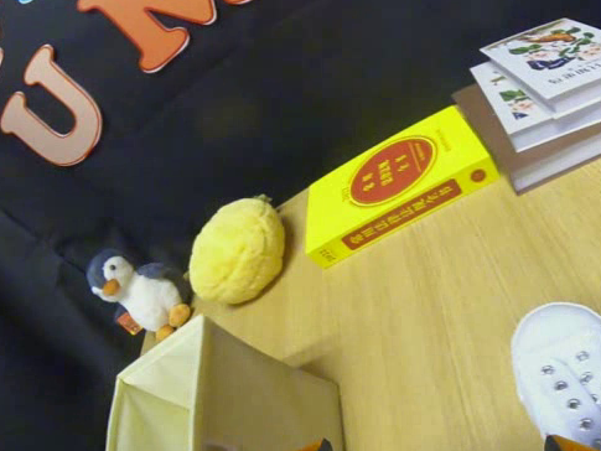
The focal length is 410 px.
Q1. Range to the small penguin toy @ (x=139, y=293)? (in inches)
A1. 27.6

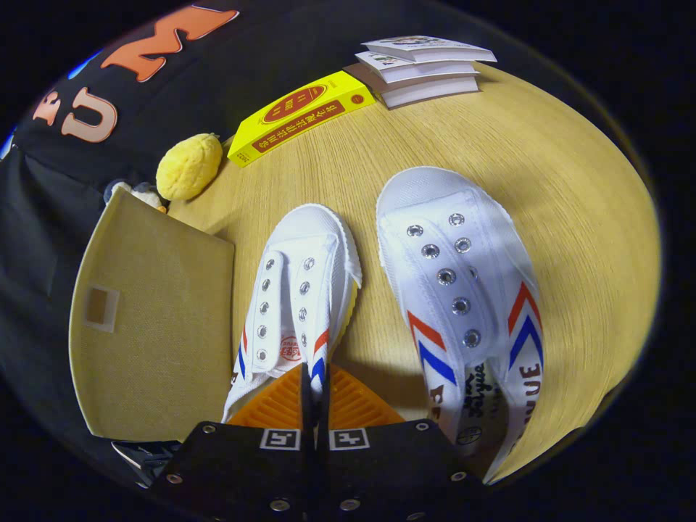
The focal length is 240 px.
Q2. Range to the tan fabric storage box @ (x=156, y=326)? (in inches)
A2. 5.6

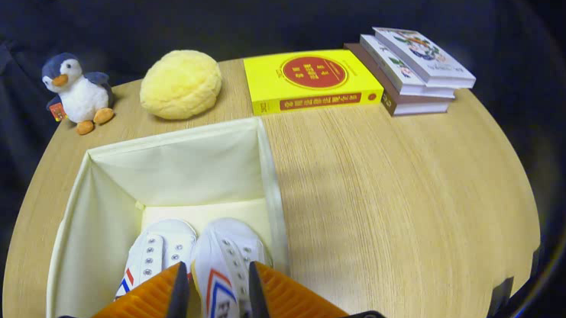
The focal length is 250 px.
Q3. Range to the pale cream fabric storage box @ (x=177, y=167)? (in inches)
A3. 9.4

